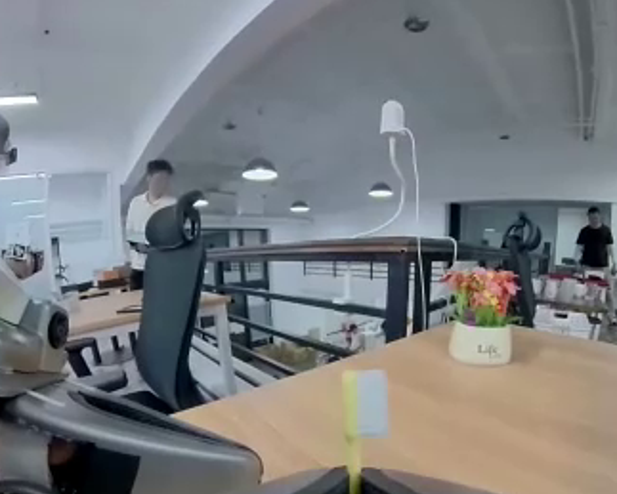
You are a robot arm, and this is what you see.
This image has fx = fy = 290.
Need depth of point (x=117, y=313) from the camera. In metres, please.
The camera is 1.114m from point (x=117, y=313).
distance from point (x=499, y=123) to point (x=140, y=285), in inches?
219.8in
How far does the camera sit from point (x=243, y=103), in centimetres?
Looks like 410.8cm.
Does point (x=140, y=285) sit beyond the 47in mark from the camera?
yep
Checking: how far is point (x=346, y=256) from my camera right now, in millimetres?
974mm or so.
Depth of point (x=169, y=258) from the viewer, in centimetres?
Close to 92.3cm.
